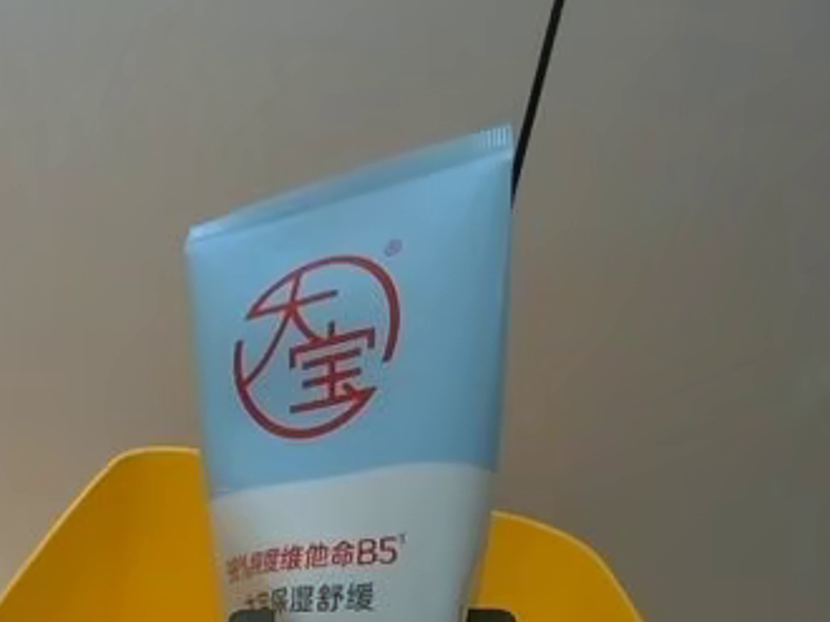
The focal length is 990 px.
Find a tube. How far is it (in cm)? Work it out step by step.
Position in the image: (345, 293)
Endpoints: (212, 496), (489, 496)
Span in the image = 489 - 212 = 277 px
True span ≈ 4.7 cm
Distance from the camera = focal length · true span / span in the image = 990 · 4.7 / 277 = 16.8 cm
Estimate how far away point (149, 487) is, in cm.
40.6
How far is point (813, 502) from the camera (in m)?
0.438
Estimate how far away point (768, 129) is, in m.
0.387
